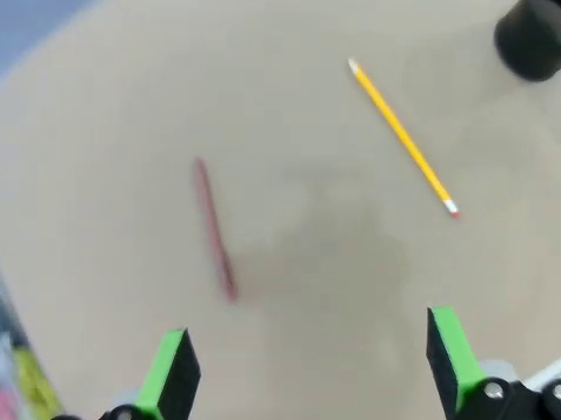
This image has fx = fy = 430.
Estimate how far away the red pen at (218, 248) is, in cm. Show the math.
True size ~ 14.5 cm
Opposite edges: (195, 158), (232, 300)
Apparent size = sqrt((232 - 195)**2 + (300 - 158)**2) = 147 px
Depth = focal length * true size / apparent size = 430 * 14.5 / 147 = 42.4 cm
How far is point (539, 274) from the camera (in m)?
0.39
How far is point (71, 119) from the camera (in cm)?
42.4
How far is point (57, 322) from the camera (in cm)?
42.2
